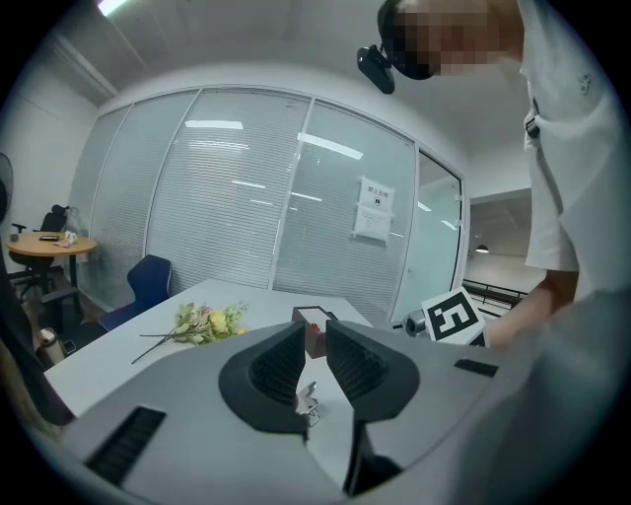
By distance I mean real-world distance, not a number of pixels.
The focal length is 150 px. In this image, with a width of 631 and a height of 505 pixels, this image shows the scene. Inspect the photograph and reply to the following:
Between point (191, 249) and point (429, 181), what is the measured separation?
225.8 centimetres

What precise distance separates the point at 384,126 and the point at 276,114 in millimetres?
984

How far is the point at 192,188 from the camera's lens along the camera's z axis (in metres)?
0.87

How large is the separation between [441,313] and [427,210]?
1585 mm

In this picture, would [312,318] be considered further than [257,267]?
No

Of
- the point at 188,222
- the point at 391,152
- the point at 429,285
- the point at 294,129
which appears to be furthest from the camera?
the point at 429,285

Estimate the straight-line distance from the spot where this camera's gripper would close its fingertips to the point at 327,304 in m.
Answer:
0.87

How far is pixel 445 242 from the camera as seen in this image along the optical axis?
1363 mm

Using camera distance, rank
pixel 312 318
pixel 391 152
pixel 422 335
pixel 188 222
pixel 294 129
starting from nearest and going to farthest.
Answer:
1. pixel 422 335
2. pixel 312 318
3. pixel 188 222
4. pixel 294 129
5. pixel 391 152

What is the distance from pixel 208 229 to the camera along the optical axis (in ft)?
3.00

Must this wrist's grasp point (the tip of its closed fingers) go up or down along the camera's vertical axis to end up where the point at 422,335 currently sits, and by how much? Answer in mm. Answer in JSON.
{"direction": "down", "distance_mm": 55}

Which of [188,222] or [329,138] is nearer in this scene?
[188,222]

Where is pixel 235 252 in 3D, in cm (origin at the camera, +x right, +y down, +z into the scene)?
(-54.9, 1.5, 95.8)

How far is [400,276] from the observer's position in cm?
120.4

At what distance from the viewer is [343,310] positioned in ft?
2.85

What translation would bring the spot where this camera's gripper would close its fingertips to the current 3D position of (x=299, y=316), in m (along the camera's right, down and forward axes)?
(-0.068, 0.202, 0.440)

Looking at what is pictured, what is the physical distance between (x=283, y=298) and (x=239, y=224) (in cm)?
58.2

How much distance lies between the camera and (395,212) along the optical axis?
1160 mm

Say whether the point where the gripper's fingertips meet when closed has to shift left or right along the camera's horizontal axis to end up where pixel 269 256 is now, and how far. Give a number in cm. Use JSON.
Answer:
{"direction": "left", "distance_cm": 31.8}

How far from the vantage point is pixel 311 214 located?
1.04m

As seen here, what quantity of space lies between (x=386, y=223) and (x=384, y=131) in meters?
0.90

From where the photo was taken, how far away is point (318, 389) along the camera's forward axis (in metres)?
0.31

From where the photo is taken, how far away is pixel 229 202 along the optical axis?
0.93 m

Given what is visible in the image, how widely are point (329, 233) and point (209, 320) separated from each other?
88.7 cm

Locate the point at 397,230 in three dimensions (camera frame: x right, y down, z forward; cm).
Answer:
(71.2, -17.6, 117.2)

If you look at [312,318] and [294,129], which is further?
[294,129]

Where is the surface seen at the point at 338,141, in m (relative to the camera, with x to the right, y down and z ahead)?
(0.194, -0.885, 1.038)
